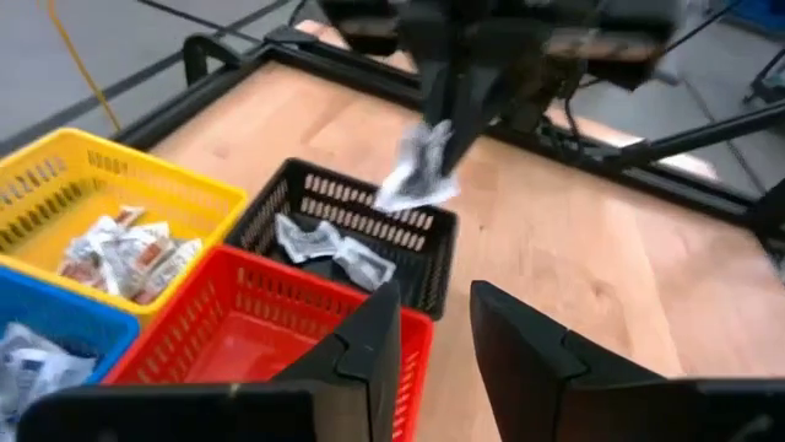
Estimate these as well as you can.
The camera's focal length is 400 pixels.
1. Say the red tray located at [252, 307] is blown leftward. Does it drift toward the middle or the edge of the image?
the edge
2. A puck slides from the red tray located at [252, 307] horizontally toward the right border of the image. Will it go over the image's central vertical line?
yes
